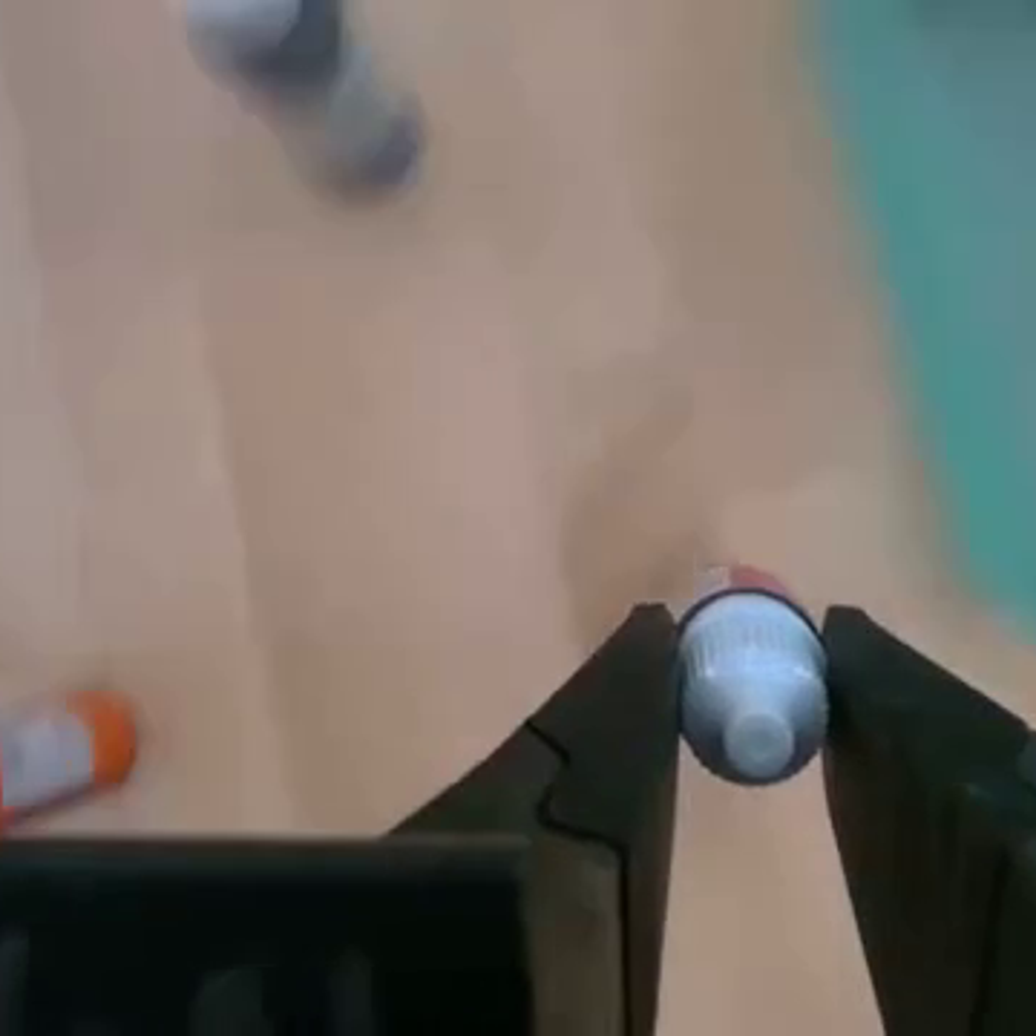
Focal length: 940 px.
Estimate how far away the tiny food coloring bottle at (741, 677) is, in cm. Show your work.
Real size ≈ 1.4 cm
Opposite edges: (683, 677), (824, 677)
Apparent size = 824 - 683 = 141 px
Distance = focal length × real size / apparent size = 940 × 1.4 / 141 = 9.3 cm
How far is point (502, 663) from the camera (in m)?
0.278
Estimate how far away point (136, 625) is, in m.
0.280
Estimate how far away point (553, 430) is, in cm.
28.2
